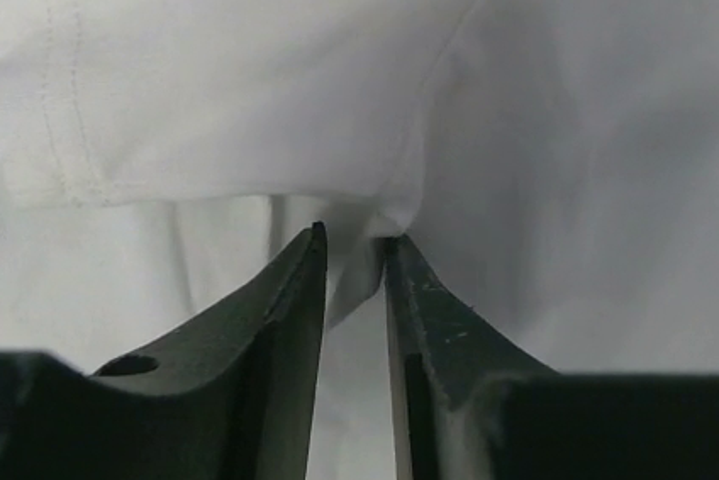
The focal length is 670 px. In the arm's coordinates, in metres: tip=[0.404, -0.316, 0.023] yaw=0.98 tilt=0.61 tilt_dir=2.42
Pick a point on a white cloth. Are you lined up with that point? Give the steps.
White cloth: pixel (565, 17)
Spot straight below the gripper: (353, 238)
Error right in the picture ≈ 0.045 m
Error up in the picture ≈ 0.050 m
Picture right, in the arm's axes = (cos(yaw), sin(yaw)) = (cos(0.98), sin(0.98)) = (0.557, 0.830)
Picture up, in the arm's axes = (-sin(yaw), cos(yaw)) = (-0.830, 0.557)
Move = error right × picture right + error up × picture up = 0.045 × (0.557, 0.830) + 0.050 × (-0.830, 0.557) = (-0.016, 0.065) m
New position = tip + move = (0.404, -0.316) + (-0.016, 0.065) = (0.388, -0.251) m
Length of the move = √((-0.016)² + 0.065²) = 0.067 m
Lined up (within 0.02 m)? 0.067 ≥ 0.02, so no
